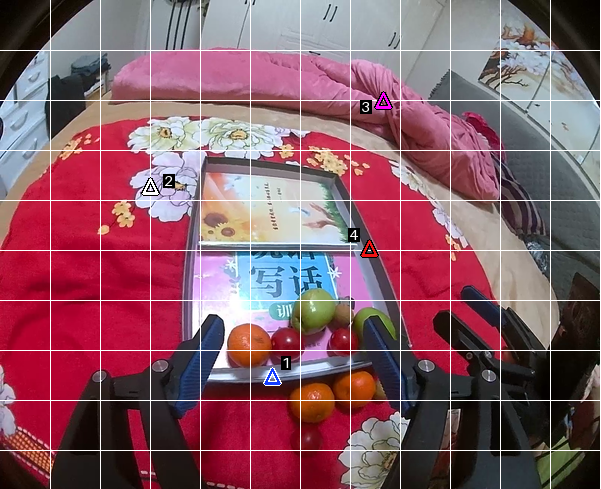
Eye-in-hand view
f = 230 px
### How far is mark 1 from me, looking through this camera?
That's 0.177 metres.

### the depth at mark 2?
The depth is 0.268 metres.

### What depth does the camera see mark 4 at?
That's 0.303 metres.

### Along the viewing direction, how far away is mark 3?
0.655 metres.

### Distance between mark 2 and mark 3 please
Looks like 0.797 metres.

